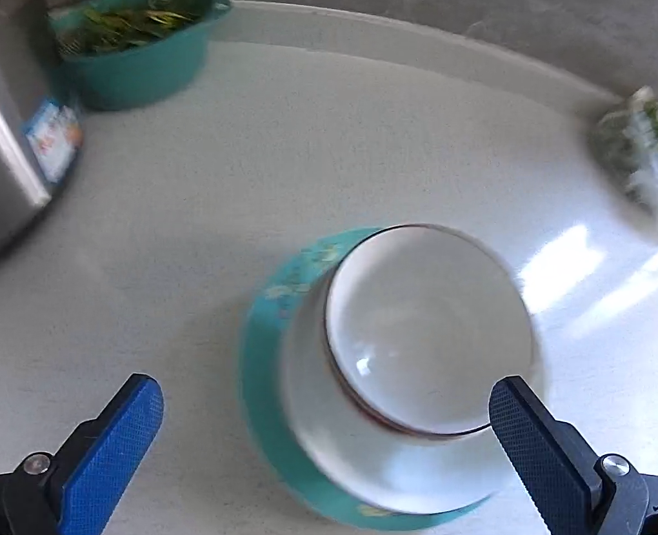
[INFO] the point at (x=577, y=66) camera range: 44.3 cm.
[INFO] the point at (x=281, y=22) camera range: 42.9 cm.
[INFO] the point at (x=389, y=515) camera range: 18.6 cm.
[INFO] the point at (x=250, y=137) camera range: 37.1 cm.
[INFO] the point at (x=570, y=241) camera range: 37.5 cm.
[INFO] the point at (x=222, y=32) camera range: 43.8 cm.
[INFO] measured depth of the point at (x=127, y=160): 33.7 cm.
